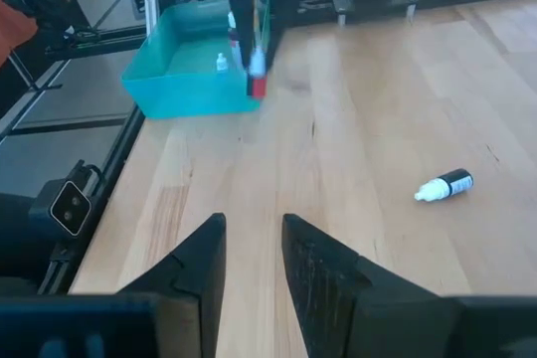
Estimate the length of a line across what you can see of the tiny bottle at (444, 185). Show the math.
Real size ≈ 5.0 cm
Edges: (414, 197), (471, 176)
Size in the image = √((471 - 414)² + (197 - 176)²) = 61 px
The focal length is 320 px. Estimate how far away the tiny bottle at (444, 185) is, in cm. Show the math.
Depth = focal length × real size / size in the image = 320 × 5.0 / 61 = 26.2 cm
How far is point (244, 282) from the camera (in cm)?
26.6
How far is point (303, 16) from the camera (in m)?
0.563
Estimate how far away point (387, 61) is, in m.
0.448
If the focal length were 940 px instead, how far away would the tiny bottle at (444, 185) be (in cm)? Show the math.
Depth = focal length × real size / size in the image = 940 × 5.0 / 61 = 77.0 cm
